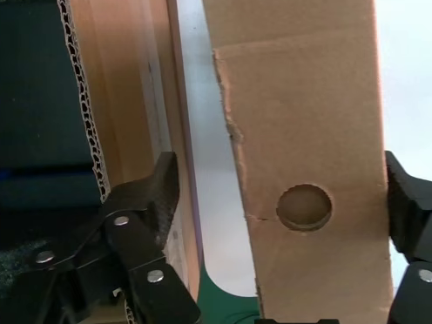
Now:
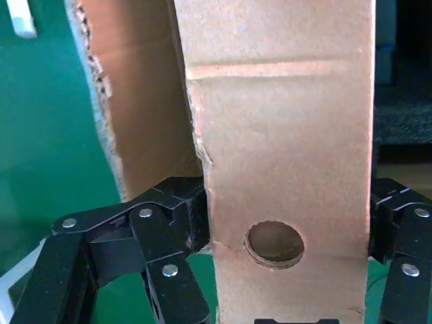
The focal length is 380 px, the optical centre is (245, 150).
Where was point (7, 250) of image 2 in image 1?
out of view
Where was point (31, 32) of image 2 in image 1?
out of view
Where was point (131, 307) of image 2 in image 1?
out of view
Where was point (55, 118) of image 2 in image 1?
out of view
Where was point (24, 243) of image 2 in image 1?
out of view
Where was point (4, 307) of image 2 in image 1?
out of view
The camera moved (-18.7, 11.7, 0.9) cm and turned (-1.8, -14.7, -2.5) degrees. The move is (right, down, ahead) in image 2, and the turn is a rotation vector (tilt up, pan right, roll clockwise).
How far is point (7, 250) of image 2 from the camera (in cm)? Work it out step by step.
Match in image 1: out of view, so can't triangulate
Estimated depth ≈ 164.0 cm
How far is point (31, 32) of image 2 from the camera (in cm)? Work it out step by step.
Match in image 1: out of view, so can't triangulate
Estimated depth ≈ 115.3 cm
